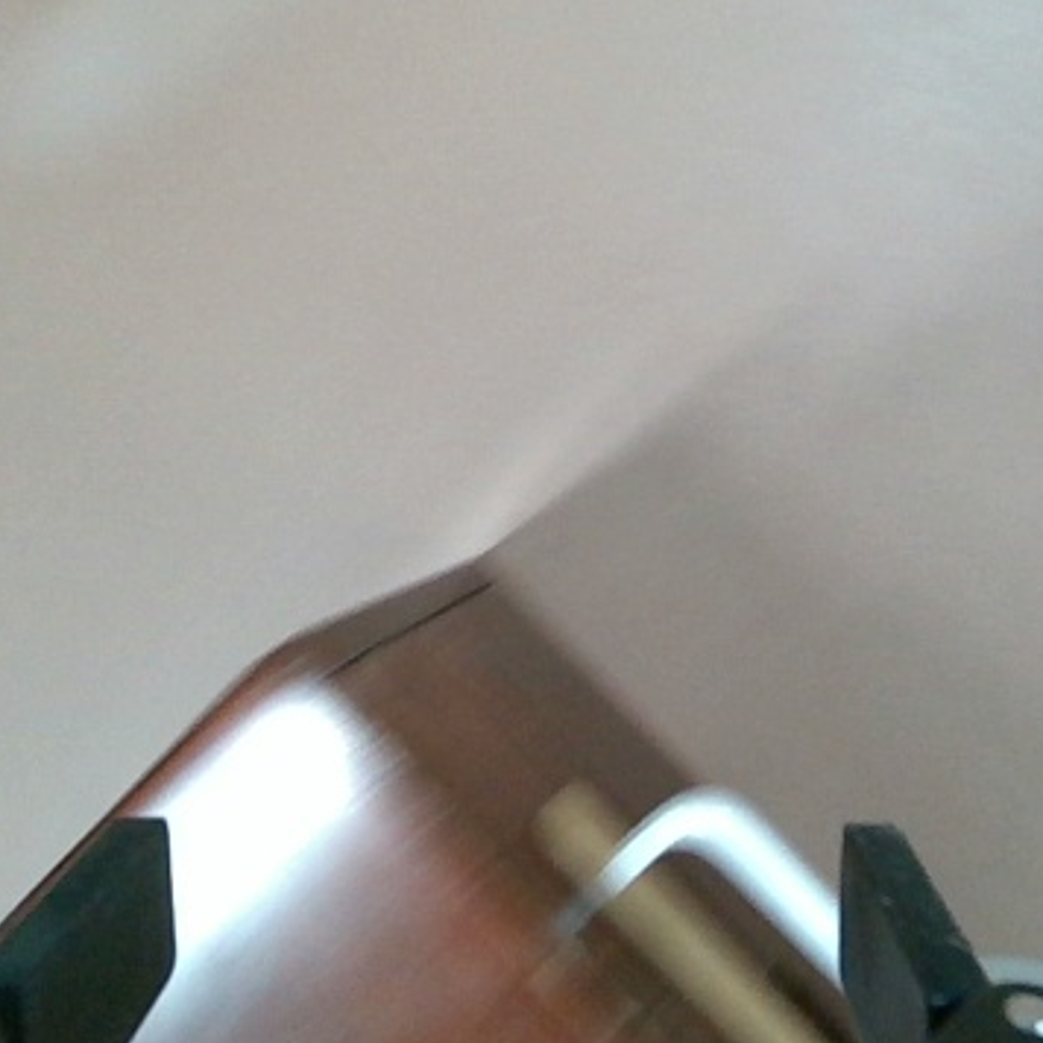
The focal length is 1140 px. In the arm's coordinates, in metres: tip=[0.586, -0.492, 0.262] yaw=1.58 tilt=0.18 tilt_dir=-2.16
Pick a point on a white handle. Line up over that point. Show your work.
White handle: pixel (730, 833)
Spot straight below the gripper: (663, 625)
Error right in the image ≈ 0.029 m
Error up in the image ≈ -0.031 m
Image right, in the arm's axes = (cos(yaw), sin(yaw)) = (cos(1.58), sin(1.58)) = (-0.009, 1.000)
Image up, in the arm's axes = (-sin(yaw), cos(yaw)) = (-1.000, -0.009)
Move = error right × image right + error up × image up = 0.029 × (-0.009, 1.000) + (-0.031) × (-1.000, -0.009) = (0.031, 0.029) m
Goal = tip + move = (0.586, -0.492) + (0.031, 0.029) = (0.617, -0.463) m
Distance to move = √(0.031² + 0.029²) = 0.042 m
Lined up to begin with (within 0.02 m)? 0.042 ≥ 0.02, so no
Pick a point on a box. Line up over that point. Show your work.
Box: pixel (367, 915)
Spot straight below the gripper: (663, 625)
Error right in the image ≈ -0.044 m
Error up in the image ≈ -0.032 m
Image right, in the arm's axes = (cos(yaw), sin(yaw)) = (cos(1.58), sin(1.58)) = (-0.009, 1.000)
Image up, in the arm's axes = (-sin(yaw), cos(yaw)) = (-1.000, -0.009)
Move = error right × image right + error up × image up = -0.044 × (-0.009, 1.000) + (-0.032) × (-1.000, -0.009) = (0.032, -0.044) m
Goal = tip + move = (0.586, -0.492) + (0.032, -0.044) = (0.618, -0.536) m
Distance to move = √(0.032² + (-0.044)²) = 0.054 m
Lined up to begin with (within 0.02 m)? 0.054 ≥ 0.02, so no
